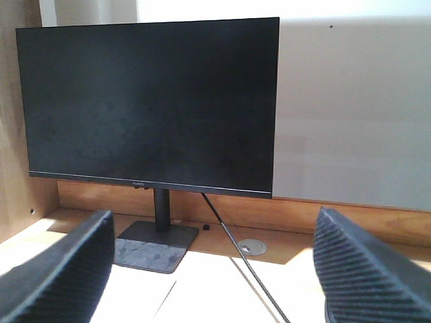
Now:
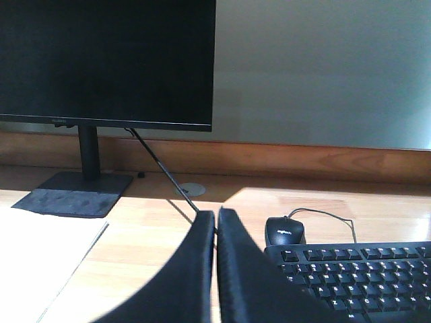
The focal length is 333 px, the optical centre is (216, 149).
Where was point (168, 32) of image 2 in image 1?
[233, 110]
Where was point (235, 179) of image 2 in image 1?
[297, 237]
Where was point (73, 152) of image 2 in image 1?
[149, 203]
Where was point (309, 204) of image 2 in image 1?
hidden
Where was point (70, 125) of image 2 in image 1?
[147, 187]
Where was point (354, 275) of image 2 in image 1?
out of view
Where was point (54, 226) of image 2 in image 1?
[130, 279]
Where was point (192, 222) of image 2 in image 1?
[252, 285]
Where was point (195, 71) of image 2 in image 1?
[257, 144]
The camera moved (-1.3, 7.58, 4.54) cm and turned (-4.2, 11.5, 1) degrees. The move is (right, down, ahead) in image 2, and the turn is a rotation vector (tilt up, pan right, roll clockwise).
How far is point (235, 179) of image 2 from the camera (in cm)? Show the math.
Same point in image 1: (297, 237)
Lens distortion: small
Corrected for the turn = (297, 237) rotated by (4.2, -11.5, -1) degrees = (229, 208)
Parallax in y = 208 − 179 = 29 px
Pixels from centre = 208 − 149 = 59 px
Depth = (focal length × move down − pixels from centre × move ahead) ÷ parallax = (333 × 7.58 − 59 × 4.54) ÷ 29 = (2524.14 − 267.86) ÷ 29 = 2256.28 ÷ 29 = 77.8 cm
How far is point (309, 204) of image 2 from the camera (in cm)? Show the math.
Same point in image 1: hidden, so can't triangulate
Depth ≈ 67.6 cm
